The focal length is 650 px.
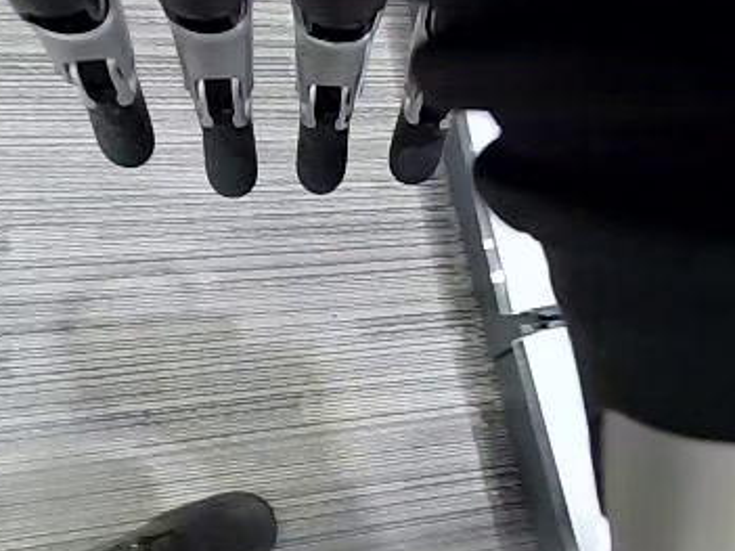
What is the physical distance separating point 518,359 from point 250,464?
0.757 feet

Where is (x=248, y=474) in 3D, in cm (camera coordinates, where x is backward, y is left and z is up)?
(-53.0, 9.8, -16.3)

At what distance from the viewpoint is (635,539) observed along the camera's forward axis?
81 mm

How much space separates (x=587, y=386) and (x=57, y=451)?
51.0 cm

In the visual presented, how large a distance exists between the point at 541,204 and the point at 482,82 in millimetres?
14

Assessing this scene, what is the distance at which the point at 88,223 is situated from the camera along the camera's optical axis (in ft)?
1.80

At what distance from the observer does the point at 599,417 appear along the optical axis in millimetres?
78

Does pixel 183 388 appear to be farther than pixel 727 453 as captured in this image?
Yes

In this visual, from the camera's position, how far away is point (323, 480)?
1.785 feet

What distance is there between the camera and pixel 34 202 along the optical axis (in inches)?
21.28

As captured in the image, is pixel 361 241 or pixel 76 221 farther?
pixel 361 241

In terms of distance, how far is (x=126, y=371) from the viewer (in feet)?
1.72

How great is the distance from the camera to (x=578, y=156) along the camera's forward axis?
65mm

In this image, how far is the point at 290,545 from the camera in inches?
20.57

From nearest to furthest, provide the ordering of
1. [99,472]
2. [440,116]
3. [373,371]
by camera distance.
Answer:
[440,116], [99,472], [373,371]

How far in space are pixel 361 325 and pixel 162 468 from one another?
0.683ft

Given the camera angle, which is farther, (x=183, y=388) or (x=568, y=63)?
(x=183, y=388)

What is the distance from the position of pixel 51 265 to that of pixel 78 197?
64 mm

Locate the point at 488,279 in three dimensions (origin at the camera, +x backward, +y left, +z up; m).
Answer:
(-0.546, -0.099, -0.003)

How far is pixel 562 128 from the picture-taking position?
0.06 meters

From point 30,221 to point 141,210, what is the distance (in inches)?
3.58

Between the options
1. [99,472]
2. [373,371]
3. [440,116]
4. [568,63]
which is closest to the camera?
[568,63]

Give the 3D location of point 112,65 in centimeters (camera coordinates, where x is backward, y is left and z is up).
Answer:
(-12.8, 5.1, 4.2)
